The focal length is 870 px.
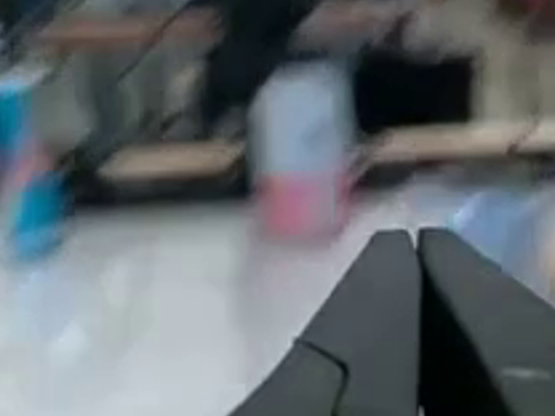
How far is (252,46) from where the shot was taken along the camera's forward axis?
2.271ft

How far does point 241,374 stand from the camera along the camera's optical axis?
1.610ft

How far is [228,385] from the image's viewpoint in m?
0.48

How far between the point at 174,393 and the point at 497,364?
42.3cm

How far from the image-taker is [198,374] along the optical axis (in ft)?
1.62

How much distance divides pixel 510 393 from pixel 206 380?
0.43 m

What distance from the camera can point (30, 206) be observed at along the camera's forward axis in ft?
2.18

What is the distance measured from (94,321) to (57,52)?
5.103ft

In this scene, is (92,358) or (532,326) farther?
(92,358)

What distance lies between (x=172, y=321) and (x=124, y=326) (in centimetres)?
3.0

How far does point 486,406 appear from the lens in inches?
2.85

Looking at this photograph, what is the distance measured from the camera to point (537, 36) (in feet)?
15.71

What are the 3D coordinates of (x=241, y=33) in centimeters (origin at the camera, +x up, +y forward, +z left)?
(14.1, 68.7, 2.8)

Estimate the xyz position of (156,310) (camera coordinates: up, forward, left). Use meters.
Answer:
(-0.065, 0.574, 0.078)

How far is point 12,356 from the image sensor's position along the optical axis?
0.53m

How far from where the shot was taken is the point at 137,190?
764 millimetres

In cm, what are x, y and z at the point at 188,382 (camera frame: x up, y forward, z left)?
(-9.4, 48.6, 4.8)

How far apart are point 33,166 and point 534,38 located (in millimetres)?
4511
